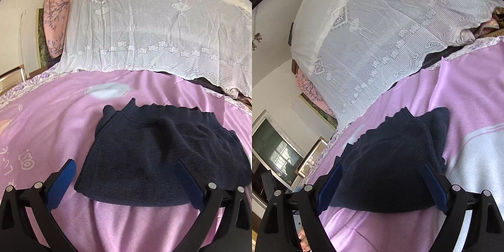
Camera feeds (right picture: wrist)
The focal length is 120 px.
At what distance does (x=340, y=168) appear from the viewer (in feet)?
0.35

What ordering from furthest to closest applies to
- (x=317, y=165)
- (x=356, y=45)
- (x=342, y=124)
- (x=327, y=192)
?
(x=342, y=124) > (x=317, y=165) > (x=356, y=45) > (x=327, y=192)

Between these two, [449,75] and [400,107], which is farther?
[400,107]

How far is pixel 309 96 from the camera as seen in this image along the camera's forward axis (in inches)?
57.58

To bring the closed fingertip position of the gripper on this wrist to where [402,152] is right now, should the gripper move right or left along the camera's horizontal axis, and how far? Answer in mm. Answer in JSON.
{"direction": "right", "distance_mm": 31}

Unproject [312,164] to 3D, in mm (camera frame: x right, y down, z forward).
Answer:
(-912, 519, 1408)

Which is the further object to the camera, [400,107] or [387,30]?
[387,30]

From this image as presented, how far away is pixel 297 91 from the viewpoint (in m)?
1.45

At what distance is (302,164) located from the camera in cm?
131.9

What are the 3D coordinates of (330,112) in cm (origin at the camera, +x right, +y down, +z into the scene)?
(-64.2, -17.8, 149.7)

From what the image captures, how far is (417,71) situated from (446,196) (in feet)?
1.91

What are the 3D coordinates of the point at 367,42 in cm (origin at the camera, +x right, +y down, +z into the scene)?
(-6.0, -44.5, 51.7)

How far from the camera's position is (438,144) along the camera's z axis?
0.454 feet

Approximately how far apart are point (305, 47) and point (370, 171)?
108.1cm

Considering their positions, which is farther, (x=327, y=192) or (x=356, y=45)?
(x=356, y=45)

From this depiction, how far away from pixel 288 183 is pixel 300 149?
574 mm

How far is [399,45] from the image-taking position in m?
0.47

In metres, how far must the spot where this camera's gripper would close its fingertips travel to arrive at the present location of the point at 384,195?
0.05

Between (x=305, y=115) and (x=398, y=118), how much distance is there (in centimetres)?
165.1

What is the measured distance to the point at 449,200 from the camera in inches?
2.28

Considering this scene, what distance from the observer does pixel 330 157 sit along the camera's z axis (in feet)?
1.96

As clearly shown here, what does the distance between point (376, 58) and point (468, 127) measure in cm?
58.0

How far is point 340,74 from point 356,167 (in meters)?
0.71

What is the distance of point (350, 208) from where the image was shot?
0.540ft

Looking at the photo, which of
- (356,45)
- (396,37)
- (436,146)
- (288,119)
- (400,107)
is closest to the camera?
(436,146)

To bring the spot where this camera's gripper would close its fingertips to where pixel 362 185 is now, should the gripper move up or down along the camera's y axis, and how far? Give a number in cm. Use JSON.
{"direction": "down", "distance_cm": 5.0}

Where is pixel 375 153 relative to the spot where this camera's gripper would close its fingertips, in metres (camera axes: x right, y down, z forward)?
(-0.011, 0.007, 0.089)
